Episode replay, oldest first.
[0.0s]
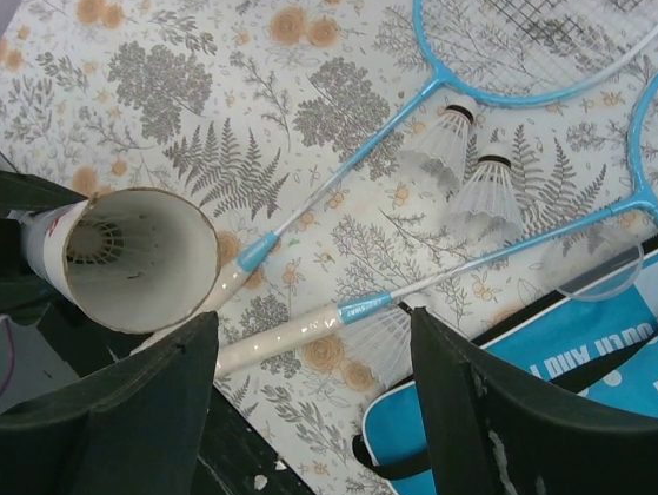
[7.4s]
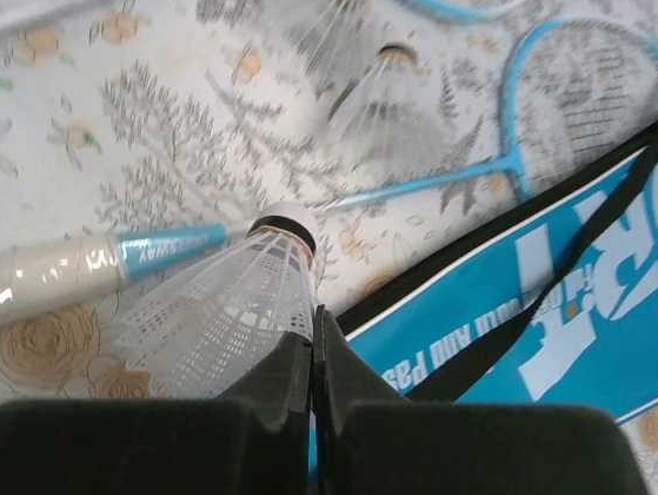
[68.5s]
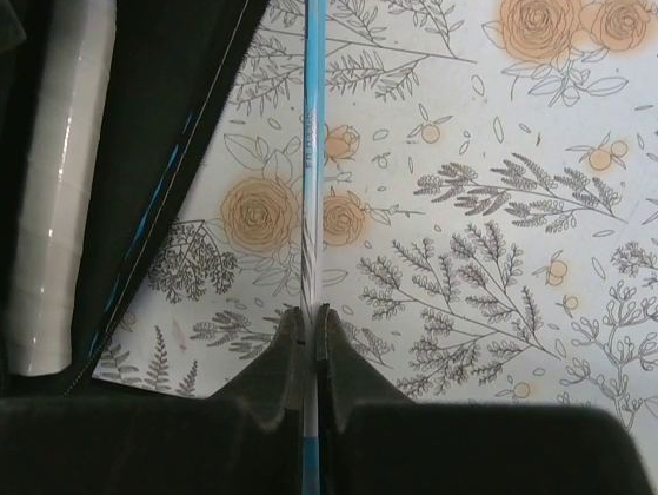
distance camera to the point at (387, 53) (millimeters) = 235
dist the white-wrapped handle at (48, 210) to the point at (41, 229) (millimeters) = 8
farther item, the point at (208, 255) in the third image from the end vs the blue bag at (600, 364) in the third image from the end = blue bag at (600, 364) in the third image from the end
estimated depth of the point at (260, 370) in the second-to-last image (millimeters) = 93
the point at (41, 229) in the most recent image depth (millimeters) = 177
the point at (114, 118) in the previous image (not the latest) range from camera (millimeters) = 208
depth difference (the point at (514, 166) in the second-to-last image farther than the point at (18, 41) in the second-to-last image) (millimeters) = 121
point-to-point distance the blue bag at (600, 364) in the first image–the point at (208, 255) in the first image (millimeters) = 299
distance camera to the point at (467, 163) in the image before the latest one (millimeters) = 306
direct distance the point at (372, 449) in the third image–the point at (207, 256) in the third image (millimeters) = 223
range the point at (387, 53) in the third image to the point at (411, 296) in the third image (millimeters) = 125
